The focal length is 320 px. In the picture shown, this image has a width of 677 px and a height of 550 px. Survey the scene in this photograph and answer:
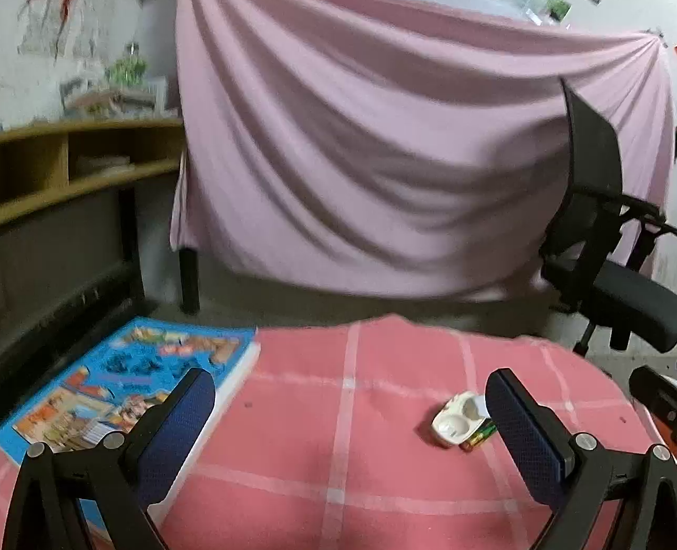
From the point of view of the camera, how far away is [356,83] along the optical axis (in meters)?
0.806

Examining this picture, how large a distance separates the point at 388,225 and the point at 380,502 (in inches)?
33.57

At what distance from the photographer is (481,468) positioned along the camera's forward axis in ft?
0.547

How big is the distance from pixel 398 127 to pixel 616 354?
1.500 meters

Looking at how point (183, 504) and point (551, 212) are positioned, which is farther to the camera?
point (551, 212)

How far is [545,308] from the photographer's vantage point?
108.1 cm

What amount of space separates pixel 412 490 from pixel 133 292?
4.367 ft

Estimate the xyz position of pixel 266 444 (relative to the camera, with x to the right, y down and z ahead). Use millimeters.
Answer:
(-44, 103, 175)

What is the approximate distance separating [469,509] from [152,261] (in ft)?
4.267

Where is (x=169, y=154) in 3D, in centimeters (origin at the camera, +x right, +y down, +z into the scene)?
(-51.2, -36.3, 83.3)

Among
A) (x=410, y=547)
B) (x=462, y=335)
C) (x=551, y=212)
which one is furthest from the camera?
(x=551, y=212)

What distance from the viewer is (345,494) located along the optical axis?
0.475 feet

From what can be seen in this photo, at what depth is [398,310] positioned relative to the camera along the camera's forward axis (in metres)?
1.126

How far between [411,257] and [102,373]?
2.901ft

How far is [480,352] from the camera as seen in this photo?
27.6 cm

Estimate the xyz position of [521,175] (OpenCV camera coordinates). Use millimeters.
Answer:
(562, -310, 850)

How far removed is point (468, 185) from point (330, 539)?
94.2 cm

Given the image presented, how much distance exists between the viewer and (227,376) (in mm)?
212

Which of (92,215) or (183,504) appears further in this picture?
(92,215)

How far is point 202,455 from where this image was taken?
0.518 ft

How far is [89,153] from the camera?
1.988 ft

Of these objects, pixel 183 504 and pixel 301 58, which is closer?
pixel 183 504

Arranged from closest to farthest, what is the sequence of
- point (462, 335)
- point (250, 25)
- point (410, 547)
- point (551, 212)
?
point (410, 547), point (462, 335), point (250, 25), point (551, 212)
